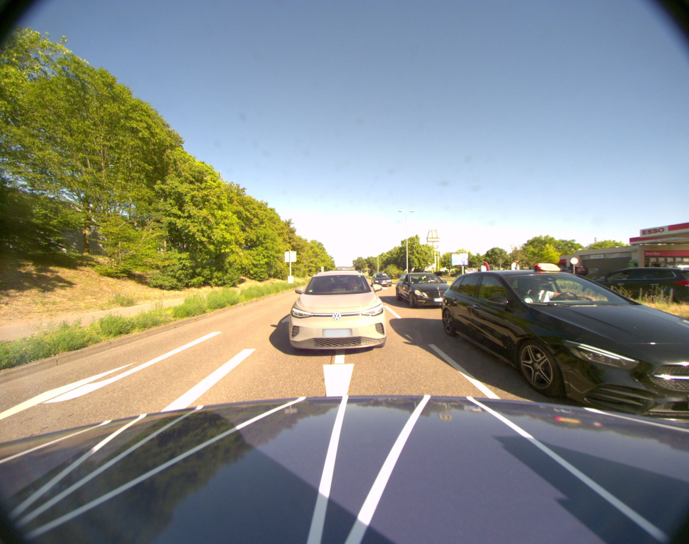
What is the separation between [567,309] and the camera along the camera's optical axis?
166 inches

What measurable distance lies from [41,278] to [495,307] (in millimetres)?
16709

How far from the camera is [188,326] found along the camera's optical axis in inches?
326

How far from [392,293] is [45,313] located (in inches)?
674

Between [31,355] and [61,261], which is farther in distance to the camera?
[61,261]

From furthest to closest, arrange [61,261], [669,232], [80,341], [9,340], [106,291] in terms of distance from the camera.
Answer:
[669,232] → [61,261] → [106,291] → [9,340] → [80,341]

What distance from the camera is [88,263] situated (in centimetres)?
1382

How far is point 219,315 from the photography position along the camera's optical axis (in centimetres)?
1031

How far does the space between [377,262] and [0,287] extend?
206 feet

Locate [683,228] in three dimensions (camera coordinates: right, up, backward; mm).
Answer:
(34816, 4724, -24962)

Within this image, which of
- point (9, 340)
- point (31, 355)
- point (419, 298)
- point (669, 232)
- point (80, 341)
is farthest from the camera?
point (669, 232)

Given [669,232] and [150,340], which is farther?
[669,232]

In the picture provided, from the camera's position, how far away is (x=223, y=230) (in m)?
17.0

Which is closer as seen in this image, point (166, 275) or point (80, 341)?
point (80, 341)

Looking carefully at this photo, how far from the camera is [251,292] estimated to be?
14.0 metres

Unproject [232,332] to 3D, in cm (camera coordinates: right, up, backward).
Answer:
(-349, -176, -744)

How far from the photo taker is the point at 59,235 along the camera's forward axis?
11.0 m

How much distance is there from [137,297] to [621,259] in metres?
58.2

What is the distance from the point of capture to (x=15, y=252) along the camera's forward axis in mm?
10988

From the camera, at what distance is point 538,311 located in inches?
172

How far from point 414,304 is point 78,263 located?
17.9m

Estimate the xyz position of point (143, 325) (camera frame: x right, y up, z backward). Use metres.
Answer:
(-5.68, -1.43, -6.80)

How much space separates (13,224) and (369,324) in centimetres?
1455
